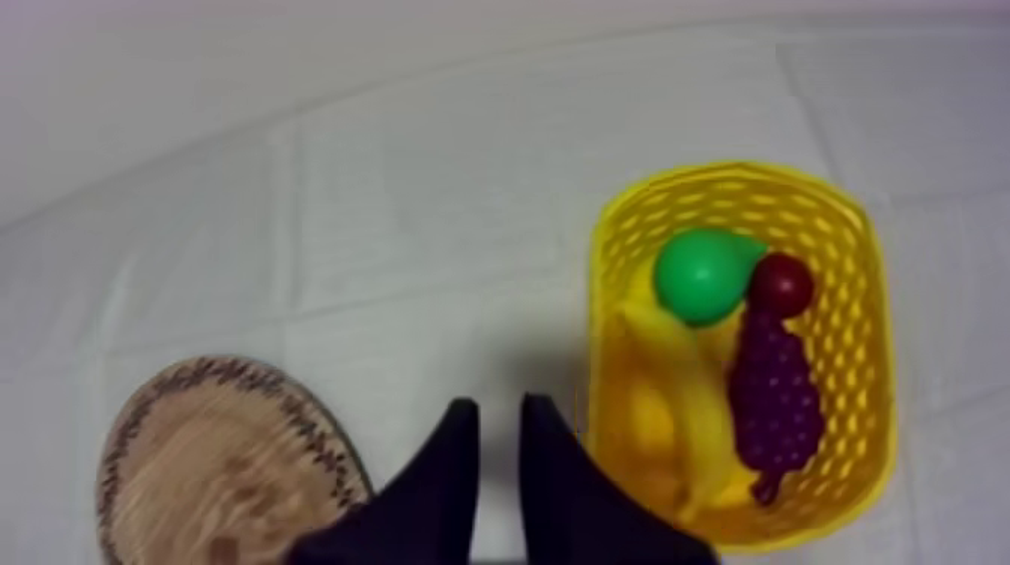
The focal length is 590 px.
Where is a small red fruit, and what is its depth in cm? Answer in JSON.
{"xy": [780, 283], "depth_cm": 36.5}
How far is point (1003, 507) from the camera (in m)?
0.326
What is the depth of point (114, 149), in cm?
50.5
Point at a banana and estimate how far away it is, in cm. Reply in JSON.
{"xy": [705, 409], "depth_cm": 37.5}
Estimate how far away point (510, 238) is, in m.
0.447
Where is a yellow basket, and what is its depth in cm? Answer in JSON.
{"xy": [861, 301], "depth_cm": 32.7}
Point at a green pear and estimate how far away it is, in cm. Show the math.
Location: (702, 274)
Endpoints: (680, 320), (723, 229)
Size in the image = √((723 - 680)² + (320 - 229)²) = 101 px
Physical size ≈ 6.8 cm
Depth = focal length × physical size / size in the image = 590 × 6.8 / 101 = 39.7 cm
